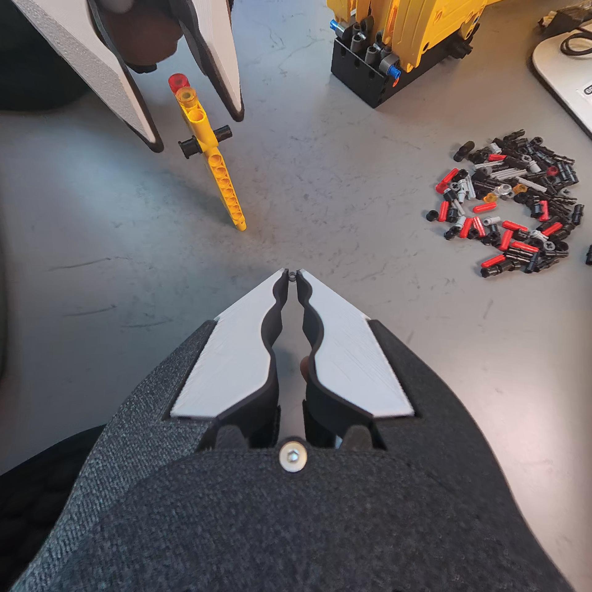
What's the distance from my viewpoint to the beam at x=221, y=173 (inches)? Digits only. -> 4.9
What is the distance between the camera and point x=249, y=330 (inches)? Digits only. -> 3.6
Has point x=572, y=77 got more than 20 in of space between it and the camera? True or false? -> false
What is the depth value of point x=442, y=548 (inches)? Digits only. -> 1.6
